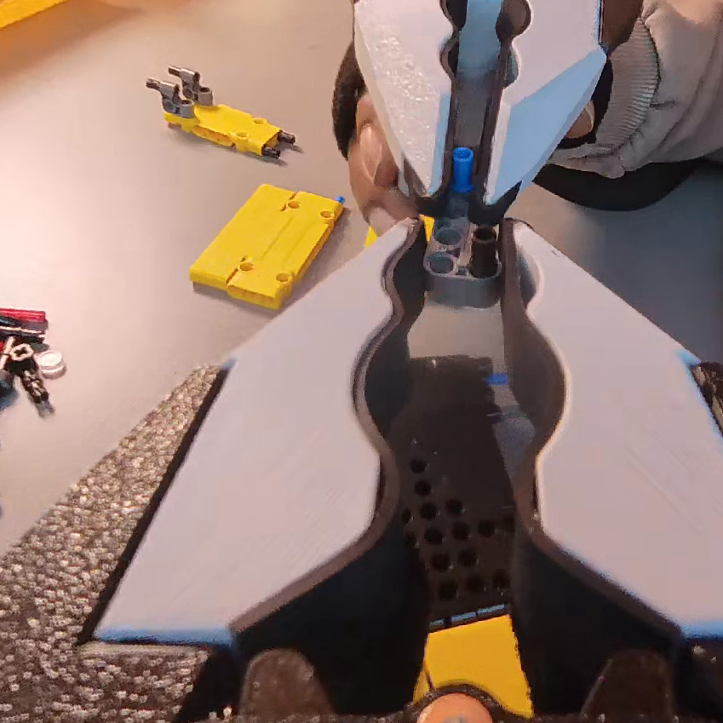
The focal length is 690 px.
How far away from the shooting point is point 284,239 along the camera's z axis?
1.023 feet

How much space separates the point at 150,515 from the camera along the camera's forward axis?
0.081m

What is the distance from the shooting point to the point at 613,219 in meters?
0.356

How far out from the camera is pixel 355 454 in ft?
0.277

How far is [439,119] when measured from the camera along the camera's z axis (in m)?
0.139

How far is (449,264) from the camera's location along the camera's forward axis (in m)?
0.134

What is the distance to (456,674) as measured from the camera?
171 mm
